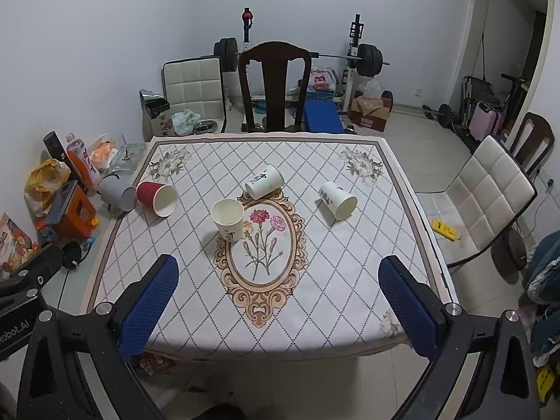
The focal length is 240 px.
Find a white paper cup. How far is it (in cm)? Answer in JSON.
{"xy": [341, 203], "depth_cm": 57.4}
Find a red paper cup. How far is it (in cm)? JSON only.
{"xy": [158, 198], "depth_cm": 58.2}
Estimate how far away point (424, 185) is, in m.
1.73
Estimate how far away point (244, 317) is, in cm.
44.0
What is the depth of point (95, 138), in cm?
79.3
